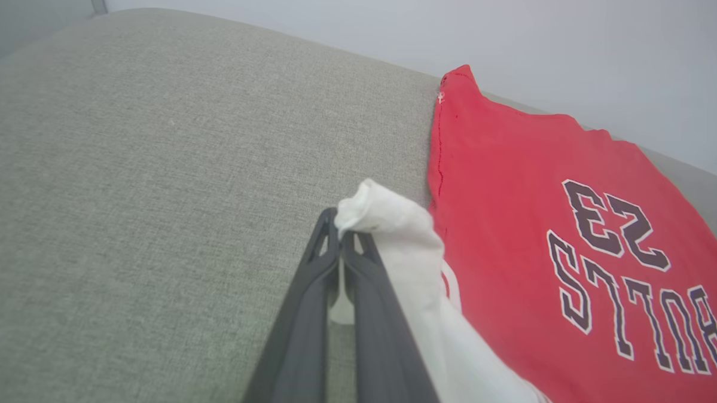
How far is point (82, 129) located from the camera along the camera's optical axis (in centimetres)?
19.3

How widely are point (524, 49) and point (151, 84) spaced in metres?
0.589

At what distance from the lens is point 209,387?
0.421ft

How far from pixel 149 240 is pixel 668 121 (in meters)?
0.915

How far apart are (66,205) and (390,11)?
533 mm

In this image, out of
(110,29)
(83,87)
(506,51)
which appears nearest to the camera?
(83,87)

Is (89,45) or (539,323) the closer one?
(539,323)

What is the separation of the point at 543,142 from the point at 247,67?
0.330 m

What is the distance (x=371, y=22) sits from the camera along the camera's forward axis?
0.521 m

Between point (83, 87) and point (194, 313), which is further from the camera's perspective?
point (83, 87)

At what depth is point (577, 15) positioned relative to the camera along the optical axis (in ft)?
1.577

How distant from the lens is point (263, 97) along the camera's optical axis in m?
0.258

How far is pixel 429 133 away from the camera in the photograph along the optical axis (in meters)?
0.282

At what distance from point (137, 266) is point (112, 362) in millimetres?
44

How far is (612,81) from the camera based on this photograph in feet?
1.809

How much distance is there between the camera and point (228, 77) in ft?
0.884

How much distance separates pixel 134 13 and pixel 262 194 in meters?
0.355

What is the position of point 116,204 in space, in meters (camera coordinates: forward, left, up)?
(0.164, 0.139, -0.002)

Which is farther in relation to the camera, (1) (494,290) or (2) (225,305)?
(1) (494,290)

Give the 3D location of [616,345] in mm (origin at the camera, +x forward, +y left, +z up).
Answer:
(182, -164, -92)

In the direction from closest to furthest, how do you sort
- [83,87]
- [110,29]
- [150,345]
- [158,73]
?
1. [150,345]
2. [83,87]
3. [158,73]
4. [110,29]

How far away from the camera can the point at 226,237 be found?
16.8 centimetres

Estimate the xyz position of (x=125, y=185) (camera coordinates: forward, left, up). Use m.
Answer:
(0.172, 0.141, 0.010)
